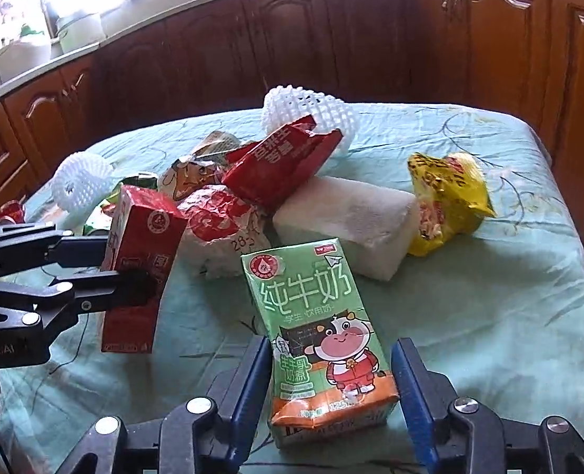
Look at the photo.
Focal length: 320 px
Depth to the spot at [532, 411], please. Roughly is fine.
Approximately 9 centimeters.
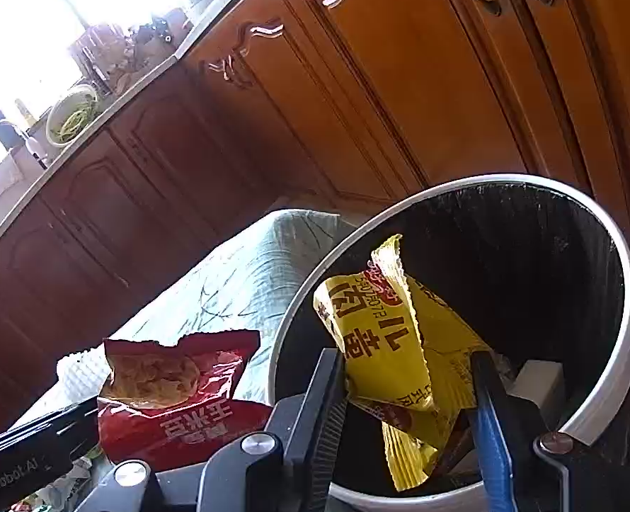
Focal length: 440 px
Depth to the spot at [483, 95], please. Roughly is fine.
Approximately 53 centimeters.
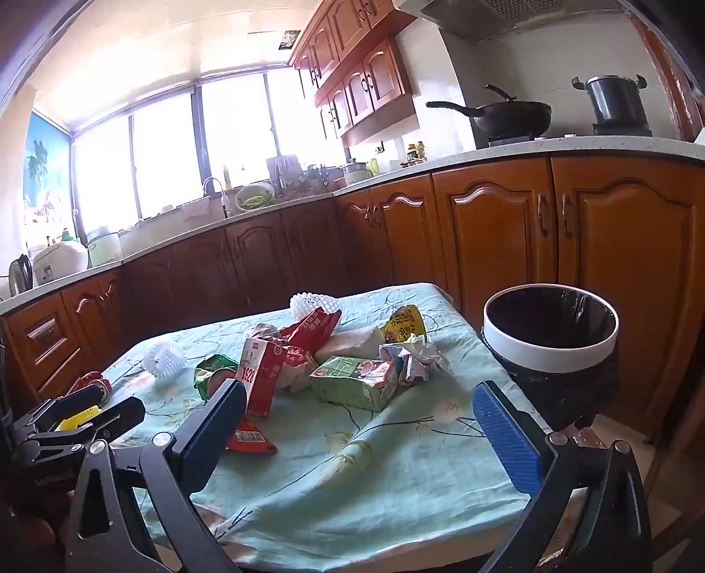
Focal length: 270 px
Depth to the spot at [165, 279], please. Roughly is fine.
Approximately 126 centimeters.
